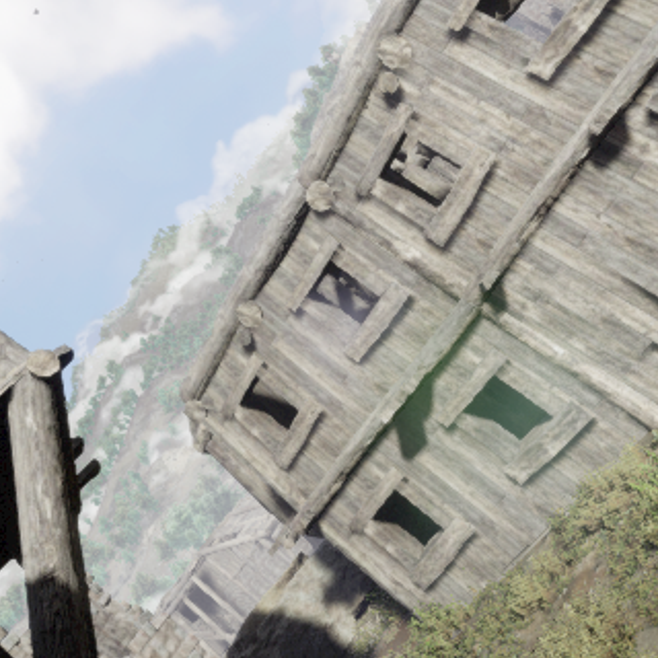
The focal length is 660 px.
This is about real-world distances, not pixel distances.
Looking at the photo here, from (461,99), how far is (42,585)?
718 centimetres

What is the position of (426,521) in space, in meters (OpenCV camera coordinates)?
(1.66, 3.39, 12.39)

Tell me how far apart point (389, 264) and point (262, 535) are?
134 ft

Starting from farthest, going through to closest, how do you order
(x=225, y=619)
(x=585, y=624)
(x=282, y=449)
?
(x=225, y=619) → (x=282, y=449) → (x=585, y=624)

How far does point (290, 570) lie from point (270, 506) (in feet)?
14.6

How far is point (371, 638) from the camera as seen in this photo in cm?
1449

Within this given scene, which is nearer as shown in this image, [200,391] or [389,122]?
[389,122]

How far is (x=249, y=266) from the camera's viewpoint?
10213 mm

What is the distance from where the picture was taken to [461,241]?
29.5 feet

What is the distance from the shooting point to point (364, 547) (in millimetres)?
10810

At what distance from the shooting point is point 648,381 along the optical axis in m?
8.65

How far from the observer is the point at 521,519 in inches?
384

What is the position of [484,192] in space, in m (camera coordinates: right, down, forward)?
(1.94, -1.79, 8.70)

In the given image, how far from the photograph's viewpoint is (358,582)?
54.4 feet

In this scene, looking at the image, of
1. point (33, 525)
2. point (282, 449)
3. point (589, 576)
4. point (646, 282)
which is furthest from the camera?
point (282, 449)

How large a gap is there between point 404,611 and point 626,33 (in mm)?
10622

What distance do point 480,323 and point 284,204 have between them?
3.25m

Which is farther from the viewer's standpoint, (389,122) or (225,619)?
(225,619)

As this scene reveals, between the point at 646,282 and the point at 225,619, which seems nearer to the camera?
the point at 646,282

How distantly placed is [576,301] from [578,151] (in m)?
1.83

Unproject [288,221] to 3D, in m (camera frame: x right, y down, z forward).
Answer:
(-0.63, -1.64, 9.74)

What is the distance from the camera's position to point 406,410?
996 centimetres

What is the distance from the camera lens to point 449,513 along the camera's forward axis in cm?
1015
